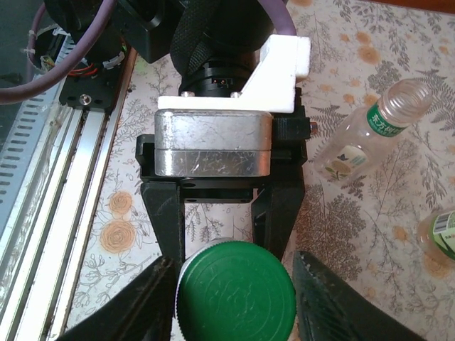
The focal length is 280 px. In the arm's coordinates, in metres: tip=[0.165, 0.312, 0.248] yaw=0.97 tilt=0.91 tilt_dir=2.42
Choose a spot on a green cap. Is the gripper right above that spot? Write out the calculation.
Green cap: at (234, 291)
Spot straight below the gripper: (234, 265)
Gap right in the picture ≈ -0.001 m
Gap up in the picture ≈ -0.009 m
Picture right, in the arm's axes = (cos(yaw), sin(yaw)) = (cos(0.97), sin(0.97)) = (0.565, 0.825)
Picture up, in the arm's axes = (-sin(yaw), cos(yaw)) = (-0.825, 0.565)
Move = gap right × picture right + gap up × picture up = -0.001 × (0.565, 0.825) + (-0.009) × (-0.825, 0.565) = (0.007, -0.006) m
Target = tip + move = (0.165, 0.312) + (0.007, -0.006) = (0.172, 0.306) m
Length of the move = √(0.007² + (-0.006)²) = 0.009 m
Lined up (within 0.02 m)? 0.009 < 0.02, so yes
